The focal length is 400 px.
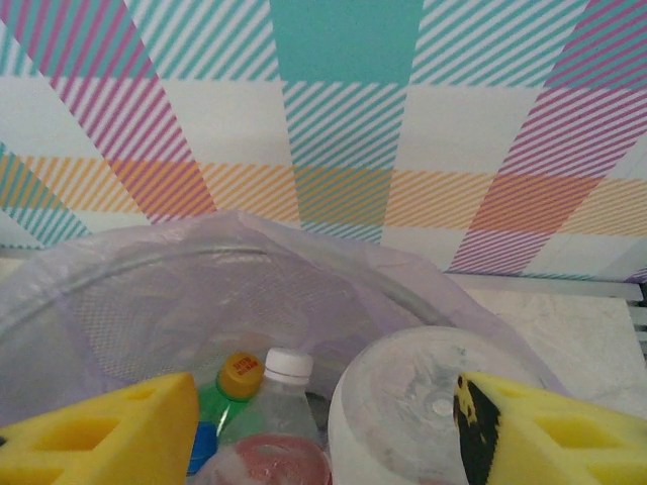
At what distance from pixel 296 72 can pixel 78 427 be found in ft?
0.807

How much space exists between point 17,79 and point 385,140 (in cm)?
27.8

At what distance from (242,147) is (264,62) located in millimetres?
86

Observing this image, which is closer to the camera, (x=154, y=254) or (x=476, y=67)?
(x=154, y=254)

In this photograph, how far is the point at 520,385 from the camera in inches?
3.16

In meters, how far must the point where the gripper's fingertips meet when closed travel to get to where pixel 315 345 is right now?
0.159

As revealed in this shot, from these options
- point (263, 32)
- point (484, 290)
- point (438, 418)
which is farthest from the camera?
point (484, 290)

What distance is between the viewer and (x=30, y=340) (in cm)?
16.8

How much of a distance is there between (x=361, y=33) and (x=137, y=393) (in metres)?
0.231

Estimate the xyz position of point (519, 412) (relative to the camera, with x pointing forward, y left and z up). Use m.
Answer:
(0.069, -0.035, -0.029)

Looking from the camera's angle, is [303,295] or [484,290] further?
[484,290]

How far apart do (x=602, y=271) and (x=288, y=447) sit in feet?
1.463

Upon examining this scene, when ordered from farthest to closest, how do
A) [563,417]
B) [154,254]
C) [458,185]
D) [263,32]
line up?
[458,185]
[263,32]
[154,254]
[563,417]

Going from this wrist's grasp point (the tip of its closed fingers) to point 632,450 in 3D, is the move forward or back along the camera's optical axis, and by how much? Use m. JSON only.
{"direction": "back", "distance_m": 0.034}

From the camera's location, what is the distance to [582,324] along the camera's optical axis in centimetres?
43.7

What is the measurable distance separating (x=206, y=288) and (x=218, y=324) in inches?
1.88

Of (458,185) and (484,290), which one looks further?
(484,290)

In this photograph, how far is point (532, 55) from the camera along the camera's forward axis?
24.1 cm

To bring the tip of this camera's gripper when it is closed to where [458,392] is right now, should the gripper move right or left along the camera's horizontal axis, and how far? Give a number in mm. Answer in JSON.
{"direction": "right", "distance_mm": 31}

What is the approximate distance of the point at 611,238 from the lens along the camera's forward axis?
16.00 inches

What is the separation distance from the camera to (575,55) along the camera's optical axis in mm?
239

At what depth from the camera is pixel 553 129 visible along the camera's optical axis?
29.0 cm

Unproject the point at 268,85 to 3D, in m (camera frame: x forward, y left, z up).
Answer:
(0.276, 0.035, 0.111)

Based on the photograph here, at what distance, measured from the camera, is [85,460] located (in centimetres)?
5.8

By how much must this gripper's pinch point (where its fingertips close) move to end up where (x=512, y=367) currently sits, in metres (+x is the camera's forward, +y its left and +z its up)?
(0.024, -0.056, -0.001)

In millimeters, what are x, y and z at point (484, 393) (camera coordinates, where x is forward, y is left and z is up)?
(77, -32, -29)

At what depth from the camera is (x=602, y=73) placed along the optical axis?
0.248 m
